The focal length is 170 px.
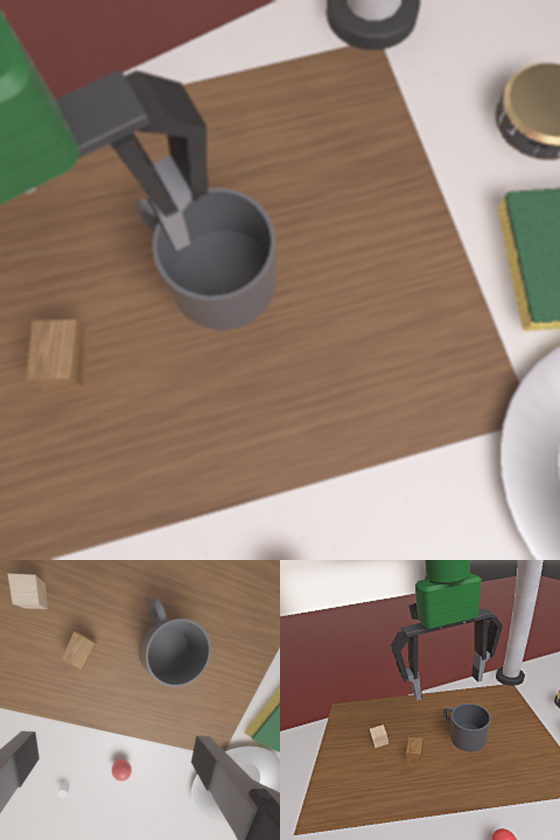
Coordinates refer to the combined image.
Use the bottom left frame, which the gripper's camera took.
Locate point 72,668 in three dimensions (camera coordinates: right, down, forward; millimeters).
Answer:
(-121, -57, 300)

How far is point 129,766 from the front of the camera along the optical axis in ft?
1.157

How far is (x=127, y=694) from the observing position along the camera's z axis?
33.1cm

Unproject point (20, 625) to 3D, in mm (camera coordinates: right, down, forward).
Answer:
(-194, -122, 267)

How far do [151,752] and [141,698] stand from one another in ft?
0.418

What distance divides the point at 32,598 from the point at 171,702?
281 millimetres

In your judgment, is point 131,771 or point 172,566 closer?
point 172,566

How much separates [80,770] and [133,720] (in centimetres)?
16.3

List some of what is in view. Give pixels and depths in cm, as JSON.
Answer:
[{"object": "ball", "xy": [121, 770], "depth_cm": 33.9}, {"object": "cube", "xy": [28, 591], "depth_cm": 22.6}, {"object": "mug", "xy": [173, 648], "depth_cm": 31.2}, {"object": "block", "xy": [79, 650], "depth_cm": 25.6}, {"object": "cap", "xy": [63, 789], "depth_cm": 35.6}]

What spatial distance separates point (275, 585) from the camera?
30.7 centimetres

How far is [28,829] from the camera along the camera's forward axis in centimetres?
40.5

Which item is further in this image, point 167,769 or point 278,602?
point 167,769

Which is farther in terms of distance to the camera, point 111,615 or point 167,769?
point 167,769

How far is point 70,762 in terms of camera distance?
0.362 meters

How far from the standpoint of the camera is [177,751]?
1.275 ft

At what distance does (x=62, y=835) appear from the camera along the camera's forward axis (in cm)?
42.6

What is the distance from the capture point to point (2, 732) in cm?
31.9

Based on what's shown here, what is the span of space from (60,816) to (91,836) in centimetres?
10.2
